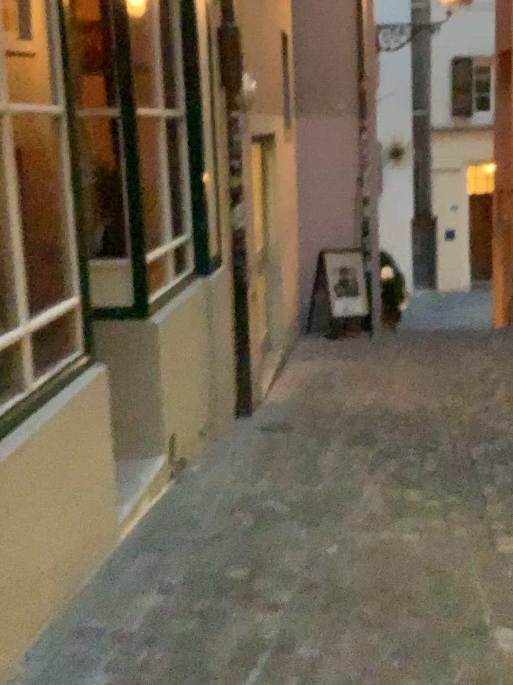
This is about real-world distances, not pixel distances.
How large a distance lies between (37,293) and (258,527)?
140 cm

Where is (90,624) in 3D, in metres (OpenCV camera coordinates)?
(-0.54, 0.92, 3.22)

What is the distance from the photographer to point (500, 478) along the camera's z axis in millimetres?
4861

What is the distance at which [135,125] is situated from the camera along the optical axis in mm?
4669

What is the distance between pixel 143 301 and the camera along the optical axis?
4929mm

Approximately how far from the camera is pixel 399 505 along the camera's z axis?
451cm

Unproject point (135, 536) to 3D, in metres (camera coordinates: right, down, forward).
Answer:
(-0.51, 0.81, 4.10)

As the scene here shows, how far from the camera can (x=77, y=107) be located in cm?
420

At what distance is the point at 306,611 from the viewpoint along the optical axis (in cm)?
331

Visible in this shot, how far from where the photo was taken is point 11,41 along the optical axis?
3.52 m

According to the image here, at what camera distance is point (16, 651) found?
2.91 meters

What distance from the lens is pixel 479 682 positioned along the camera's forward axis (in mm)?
2802

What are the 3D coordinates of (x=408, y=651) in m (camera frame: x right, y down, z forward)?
(0.48, 0.96, 3.01)
